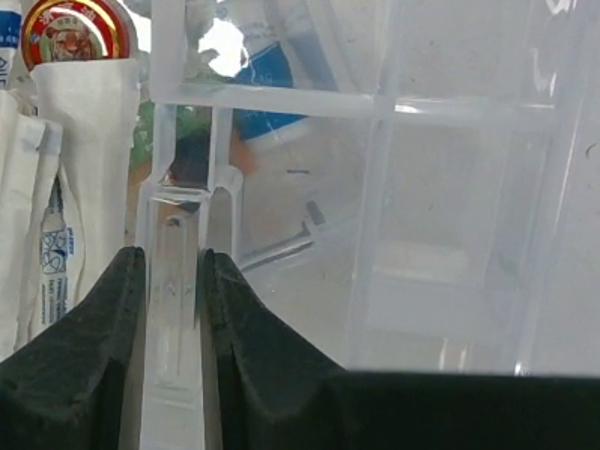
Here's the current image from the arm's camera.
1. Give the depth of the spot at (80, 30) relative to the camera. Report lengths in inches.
Roughly 5.7 in from the viewpoint.
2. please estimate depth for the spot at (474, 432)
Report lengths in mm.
Estimated at 34 mm.
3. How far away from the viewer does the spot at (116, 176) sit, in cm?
Approximately 15.5 cm.
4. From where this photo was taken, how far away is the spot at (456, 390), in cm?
It's roughly 3.6 cm from the lens.
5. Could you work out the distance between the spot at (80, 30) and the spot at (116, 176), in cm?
Close to 3.6 cm.
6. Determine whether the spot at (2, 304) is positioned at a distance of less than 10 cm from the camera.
no
